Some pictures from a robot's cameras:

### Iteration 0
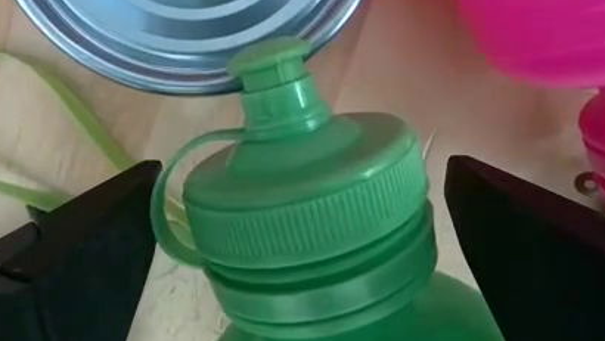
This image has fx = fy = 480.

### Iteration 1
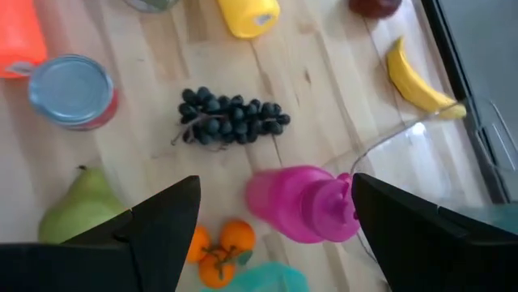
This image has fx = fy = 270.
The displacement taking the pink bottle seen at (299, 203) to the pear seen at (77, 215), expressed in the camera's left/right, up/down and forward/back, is 209 mm left, 20 mm down and 37 mm forward.
